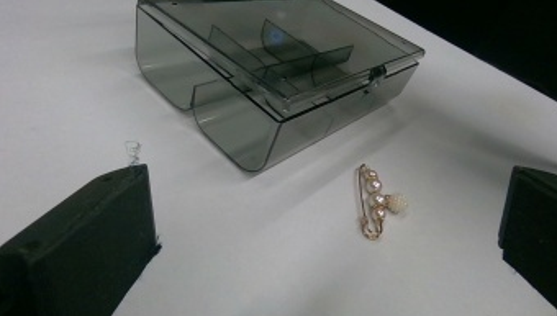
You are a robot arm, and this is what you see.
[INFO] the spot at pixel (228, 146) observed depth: 0.208 m.
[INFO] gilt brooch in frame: Yes.
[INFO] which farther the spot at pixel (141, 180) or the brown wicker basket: Not in view.
